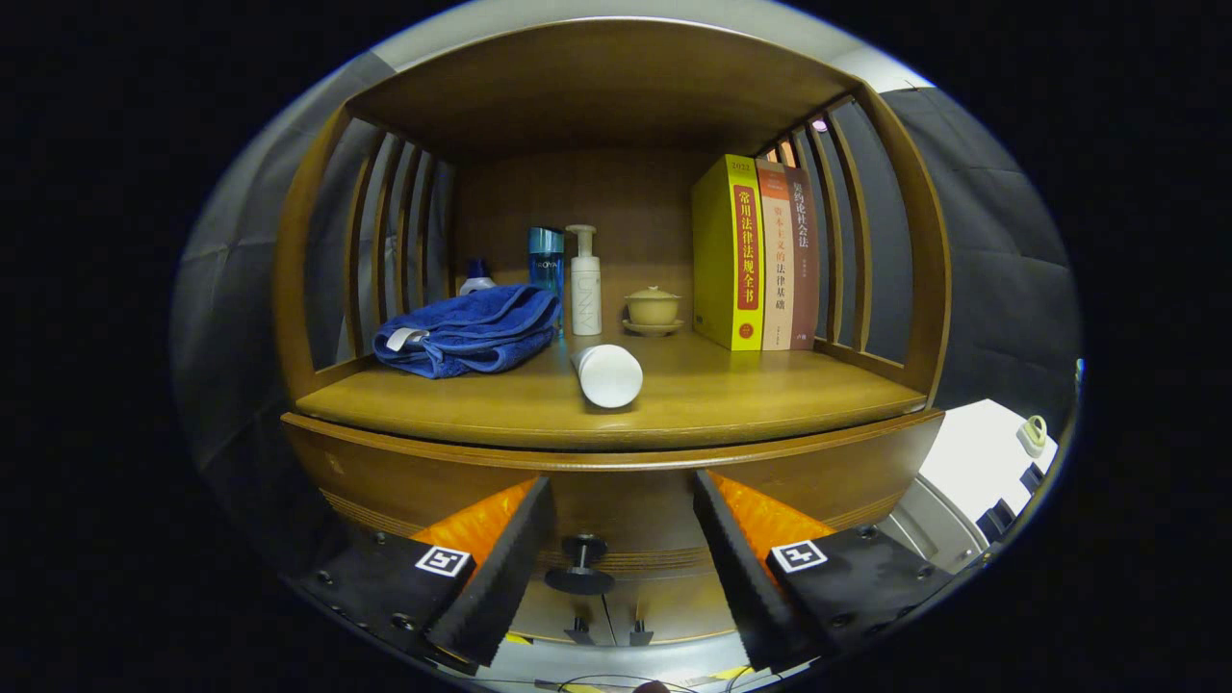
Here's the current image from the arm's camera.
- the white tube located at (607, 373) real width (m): 0.04
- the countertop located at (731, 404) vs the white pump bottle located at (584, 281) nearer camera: countertop
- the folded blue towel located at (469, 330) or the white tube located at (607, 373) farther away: folded blue towel
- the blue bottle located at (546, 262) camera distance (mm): 414
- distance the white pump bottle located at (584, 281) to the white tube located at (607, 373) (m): 0.30
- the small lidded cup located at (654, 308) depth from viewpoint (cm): 42
